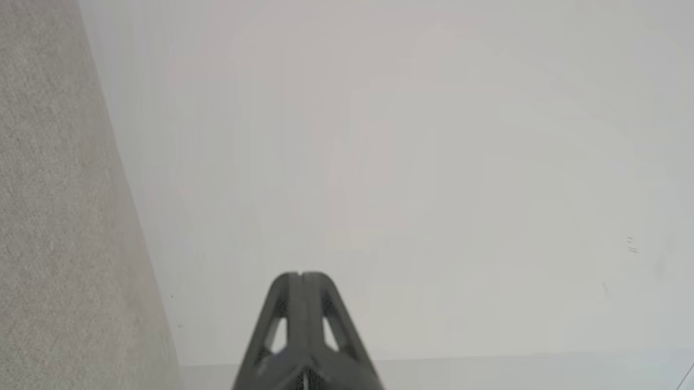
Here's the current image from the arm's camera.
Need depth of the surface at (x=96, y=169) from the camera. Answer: Along the camera's viewing axis, the surface at (x=96, y=169) is 0.33 m out.
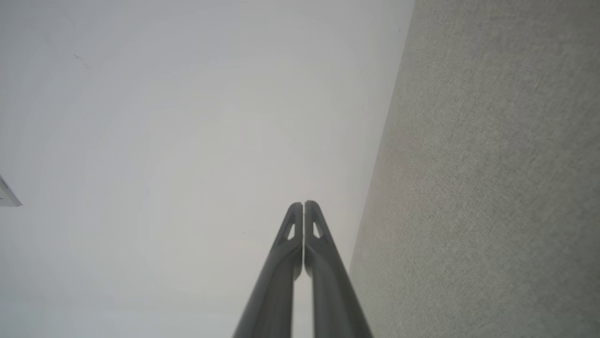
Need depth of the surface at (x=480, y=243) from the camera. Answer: Along the camera's viewing axis, the surface at (x=480, y=243) is 0.17 m out.
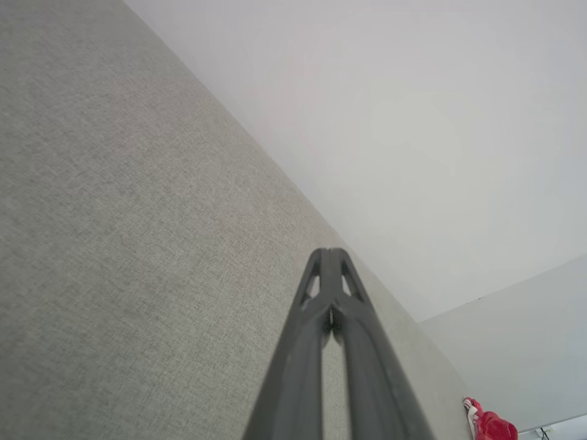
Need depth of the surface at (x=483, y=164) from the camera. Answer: Along the camera's viewing axis, the surface at (x=483, y=164) is 0.55 m out.
